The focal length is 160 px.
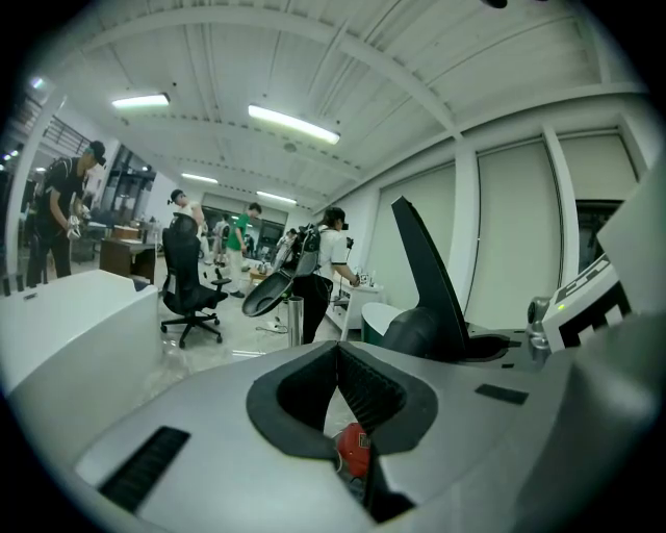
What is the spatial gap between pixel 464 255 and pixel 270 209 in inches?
199.49

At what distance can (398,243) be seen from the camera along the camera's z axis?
7.370 ft

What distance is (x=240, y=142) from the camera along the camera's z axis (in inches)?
92.43

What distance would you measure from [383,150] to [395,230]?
133.3 cm

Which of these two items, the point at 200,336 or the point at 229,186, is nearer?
the point at 200,336

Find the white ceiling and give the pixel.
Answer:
(416, 62)

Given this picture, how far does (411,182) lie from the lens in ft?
7.12

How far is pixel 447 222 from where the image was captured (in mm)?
1580

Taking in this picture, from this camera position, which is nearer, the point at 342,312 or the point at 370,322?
the point at 370,322

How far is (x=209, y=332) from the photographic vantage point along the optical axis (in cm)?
133.5

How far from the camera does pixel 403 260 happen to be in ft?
6.90

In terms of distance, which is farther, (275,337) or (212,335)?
(275,337)

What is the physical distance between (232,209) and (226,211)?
8.95 inches

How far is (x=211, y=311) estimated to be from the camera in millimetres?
1743

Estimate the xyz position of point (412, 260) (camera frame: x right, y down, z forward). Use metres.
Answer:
(0.071, -0.003, 0.137)

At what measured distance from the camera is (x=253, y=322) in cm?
187.7

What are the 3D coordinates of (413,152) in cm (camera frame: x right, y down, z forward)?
(110.8, -158.3, 183.1)

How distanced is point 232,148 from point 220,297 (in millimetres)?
3226
